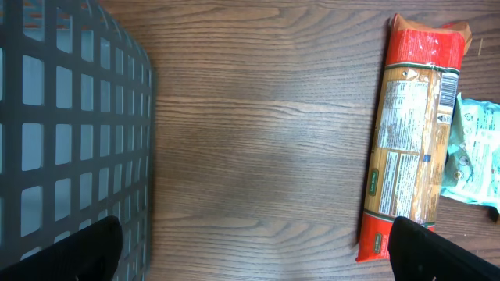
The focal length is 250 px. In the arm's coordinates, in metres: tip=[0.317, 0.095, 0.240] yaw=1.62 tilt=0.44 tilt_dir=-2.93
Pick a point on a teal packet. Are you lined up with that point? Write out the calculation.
Teal packet: at (471, 176)
Going straight down, the gripper lands at: (263, 163)
Gap right in the picture ≈ 0.242 m
Gap up in the picture ≈ -0.009 m
Picture right, in the arm's axes = (cos(yaw), sin(yaw)) = (cos(1.62), sin(1.62)) = (-0.049, 0.999)
Picture up, in the arm's axes = (-sin(yaw), cos(yaw)) = (-0.999, -0.049)
Move = gap right * picture right + gap up * picture up = 0.242 * (-0.049, 0.999) + (-0.009) * (-0.999, -0.049) = (-0.003, 0.242) m
Target = tip + move = (0.317, 0.095) + (-0.003, 0.242) = (0.314, 0.337) m
Distance to move = sqrt((-0.003)^2 + 0.242^2) = 0.242 m
Lined up (within 0.02 m)? 0.242 >= 0.02, so no
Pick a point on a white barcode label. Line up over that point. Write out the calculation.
White barcode label: at (450, 77)
Going straight down, the gripper lands at: (263, 163)
Gap right in the picture ≈ 0.213 m
Gap up in the picture ≈ 0.105 m
Picture right, in the arm's axes = (cos(yaw), sin(yaw)) = (cos(1.62), sin(1.62)) = (-0.049, 0.999)
Picture up, in the arm's axes = (-sin(yaw), cos(yaw)) = (-0.999, -0.049)
Move = gap right * picture right + gap up * picture up = 0.213 * (-0.049, 0.999) + 0.105 * (-0.999, -0.049) = (-0.115, 0.208) m
Target = tip + move = (0.317, 0.095) + (-0.115, 0.208) = (0.202, 0.303) m
Distance to move = sqrt((-0.115)^2 + 0.208^2) = 0.238 m
Already lined up (within 0.02 m)? 0.238 >= 0.02, so no
